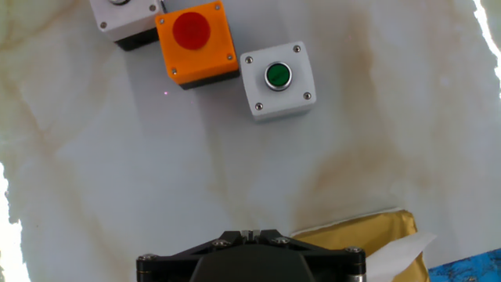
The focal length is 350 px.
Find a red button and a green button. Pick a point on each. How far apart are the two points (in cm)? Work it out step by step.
Red button: pixel (192, 27), depth ≈ 37.6 cm
Green button: pixel (277, 74), depth ≈ 37.0 cm
Gap across the image ≈ 10.3 cm
Depth gap = 37.6 − 37.0 = 0.6 cm
Total distance = √(gap across the image² + depth gap²) = √(10.3² + 0.6²) = 10.3 cm
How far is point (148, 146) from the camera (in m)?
0.458
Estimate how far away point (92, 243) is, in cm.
45.3
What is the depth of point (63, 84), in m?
0.470
